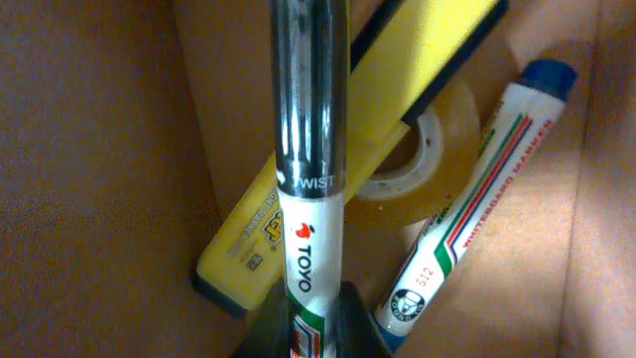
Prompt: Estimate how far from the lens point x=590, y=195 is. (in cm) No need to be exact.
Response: About 11 cm

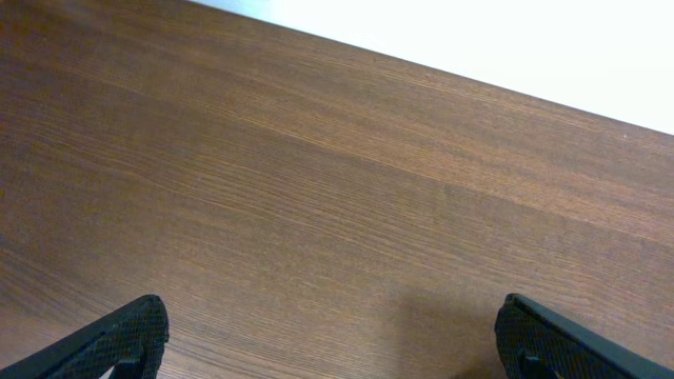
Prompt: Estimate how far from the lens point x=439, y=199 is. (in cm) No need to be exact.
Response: About 41 cm

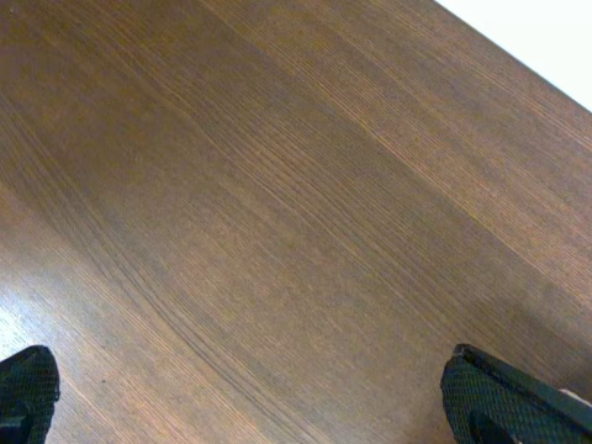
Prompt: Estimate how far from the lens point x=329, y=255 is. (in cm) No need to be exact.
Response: About 39 cm

